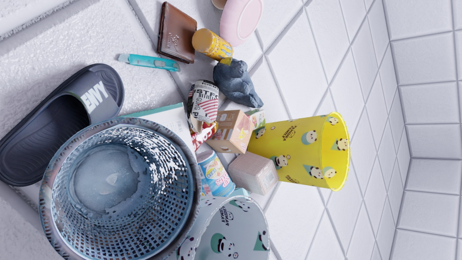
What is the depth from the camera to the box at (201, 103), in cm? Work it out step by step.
Opposite edges: (204, 79), (199, 133)
Actual span across the view ≈ 13.2 cm
Apparent span = sqrt((204 - 199)^2 + (133 - 79)^2) = 54 px
Focal length ≈ 330 px
Depth = focal length * actual span / apparent span = 330 * 13.2 / 54 = 80.7 cm
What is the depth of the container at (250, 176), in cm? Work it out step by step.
Opposite edges: (228, 164), (277, 181)
Actual span across the view ≈ 14.9 cm
Apparent span = sqrt((277 - 228)^2 + (181 - 164)^2) = 52 px
Depth = focal length * actual span / apparent span = 330 * 14.9 / 52 = 94.6 cm
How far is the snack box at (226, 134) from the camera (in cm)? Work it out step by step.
Opposite edges: (206, 141), (249, 141)
Actual span across the view ≈ 11.7 cm
Apparent span = 249 - 206 = 43 px
Depth = focal length * actual span / apparent span = 330 * 11.7 / 43 = 89.8 cm
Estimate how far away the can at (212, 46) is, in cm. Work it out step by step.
Opposite edges: (193, 35), (232, 56)
Actual span across the view ≈ 11.4 cm
Apparent span = sqrt((232 - 193)^2 + (56 - 35)^2) = 44 px
Depth = focal length * actual span / apparent span = 330 * 11.4 / 44 = 85.5 cm
